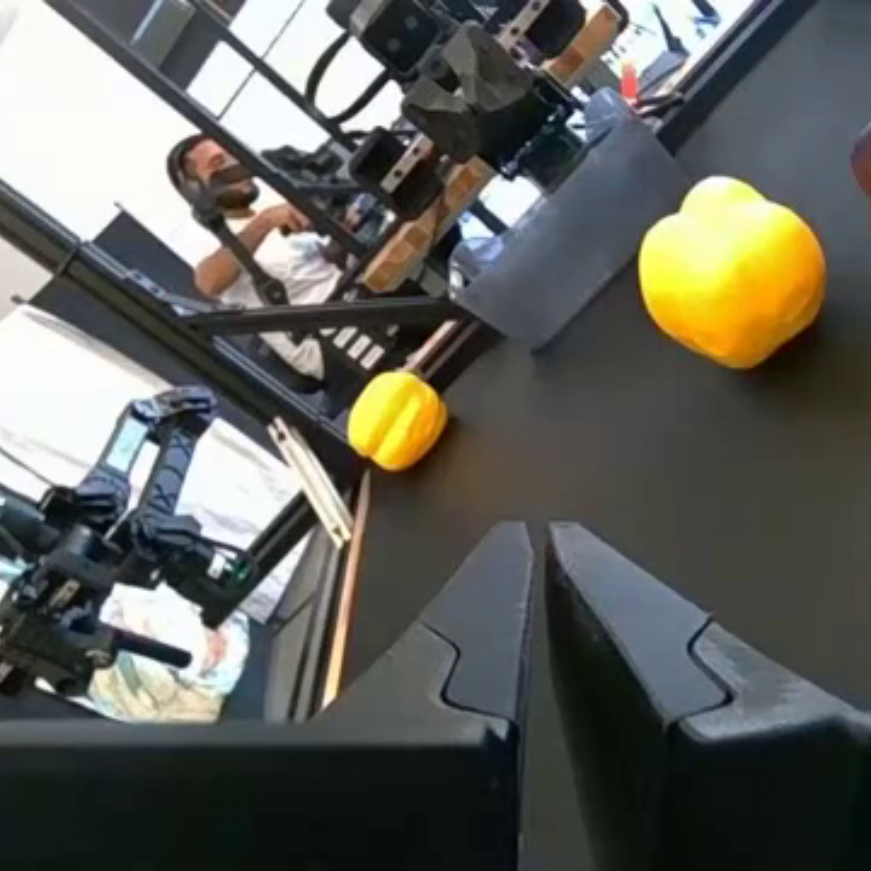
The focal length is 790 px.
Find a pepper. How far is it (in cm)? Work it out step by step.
Position in the image: (734, 269)
Edges: (667, 336), (797, 213)
Size in the image = sqrt((797 - 667)^2 + (336 - 213)^2) = 179 px
Real size: about 7.7 cm
Distance = focal length * real size / size in the image = 790 * 7.7 / 179 = 34.0 cm
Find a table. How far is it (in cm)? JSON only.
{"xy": [869, 533], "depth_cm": 26.1}
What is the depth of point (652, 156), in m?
0.58
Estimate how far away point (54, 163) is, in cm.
283.4
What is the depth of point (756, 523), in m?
0.31
